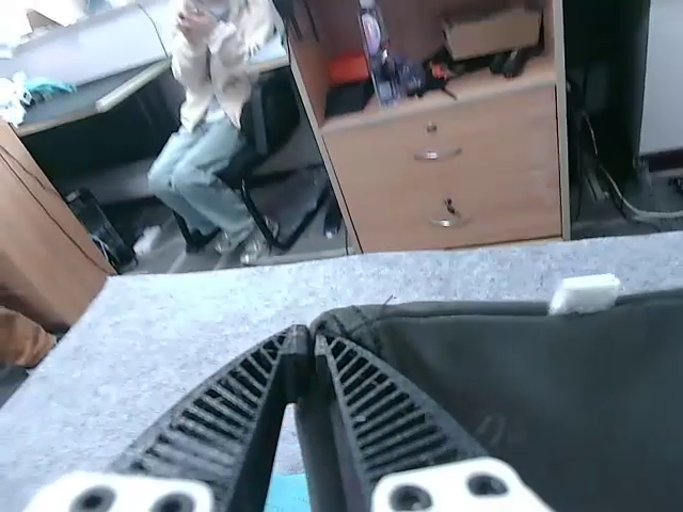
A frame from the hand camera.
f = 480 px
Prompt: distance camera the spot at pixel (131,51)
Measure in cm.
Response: 179.5 centimetres

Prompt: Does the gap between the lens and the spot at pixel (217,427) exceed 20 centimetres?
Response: No

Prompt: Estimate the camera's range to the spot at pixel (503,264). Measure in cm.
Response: 41.8 centimetres

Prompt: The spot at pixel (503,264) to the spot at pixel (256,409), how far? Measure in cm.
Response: 36.2 centimetres

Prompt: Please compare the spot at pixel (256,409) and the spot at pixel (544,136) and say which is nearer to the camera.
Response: The spot at pixel (256,409)

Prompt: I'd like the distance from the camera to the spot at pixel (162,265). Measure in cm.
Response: 199.2 centimetres

